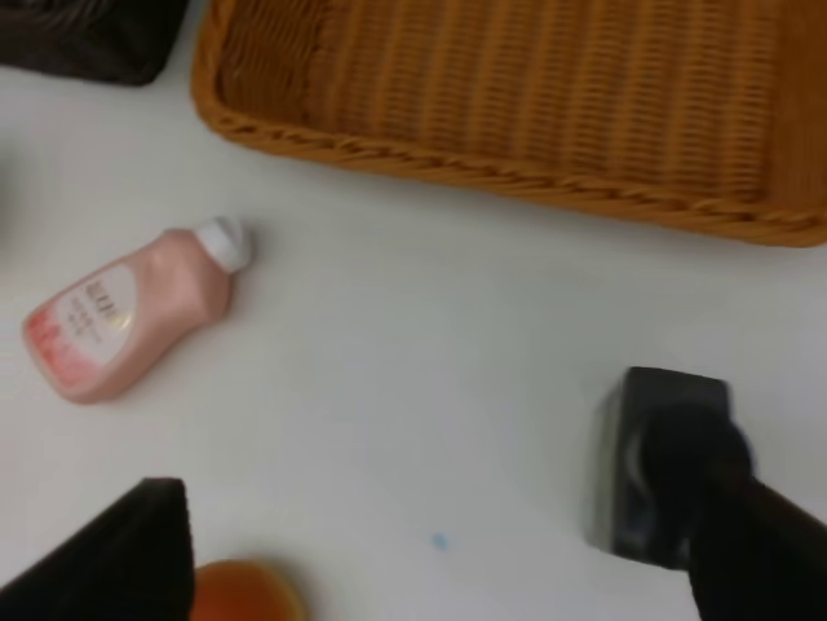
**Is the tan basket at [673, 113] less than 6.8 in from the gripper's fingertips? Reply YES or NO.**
NO

